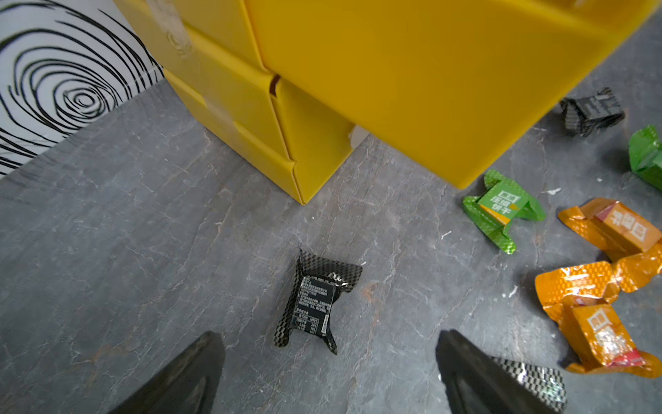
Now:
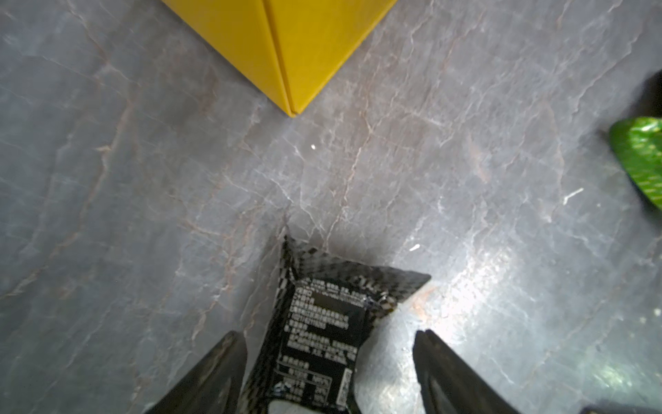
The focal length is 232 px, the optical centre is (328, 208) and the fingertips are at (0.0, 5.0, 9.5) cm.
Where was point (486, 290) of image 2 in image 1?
[403, 284]
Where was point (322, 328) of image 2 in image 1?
[314, 295]
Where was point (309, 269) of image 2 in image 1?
[308, 270]
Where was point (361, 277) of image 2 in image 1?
[334, 273]
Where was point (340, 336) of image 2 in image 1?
[323, 299]
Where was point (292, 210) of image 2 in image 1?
[302, 247]
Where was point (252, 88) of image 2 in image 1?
[285, 194]
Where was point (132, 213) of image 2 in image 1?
[229, 250]
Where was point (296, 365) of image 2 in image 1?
[302, 313]
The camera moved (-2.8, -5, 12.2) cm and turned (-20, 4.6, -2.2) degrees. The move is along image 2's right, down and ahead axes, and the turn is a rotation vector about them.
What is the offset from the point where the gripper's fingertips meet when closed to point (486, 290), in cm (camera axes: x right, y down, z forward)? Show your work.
In image 1: (403, 284)
Lens distortion: small
Without the rotation = (403, 284) rotated by (20, -4.6, 2.2) degrees = (378, 202)
Disparity in x = 378 - 486 = -108 px
Pixels from centre = 378 - 328 = 50 px
Depth = (focal length * move right - pixels from centre * move ahead) / disparity = (232 * (-2.8) - 50 * 12.2) / (-108) = (-649.6 - 610) / (-108) = -1259.6 / (-108) = 11.7 cm
Right of the camera: about 8.0 cm
Down from the camera: about 3.9 cm
From the fingertips = (right, down, depth) - fingertips = (8.0, 3.9, 11.7) - (0.0, 5.0, 9.5) = (8.0, -1.1, 2.2) cm
If I closed now, would that point be between the fingertips? no
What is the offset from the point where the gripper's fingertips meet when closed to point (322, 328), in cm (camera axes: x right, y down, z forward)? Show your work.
In image 1: (314, 295)
Lens distortion: small
Without the rotation = (314, 295) rotated by (20, -4.6, 2.2) degrees = (295, 210)
Disparity in y = 210 - 328 = -118 px
Pixels from centre = 210 - 208 = 2 px
Depth = (focal length * move down - pixels from centre * move ahead) / disparity = (232 * (-5) - 2 * 12.2) / (-118) = (-1160 - 24.4) / (-118) = -1184.4 / (-118) = 10.0 cm
Right of the camera: about -0.2 cm
Down from the camera: about 4.8 cm
From the fingertips = (right, down, depth) - fingertips = (-0.2, 4.8, 10.0) - (0.0, 5.0, 9.5) = (-0.2, -0.2, 0.5) cm
If I closed now, would that point be between the fingertips? maybe
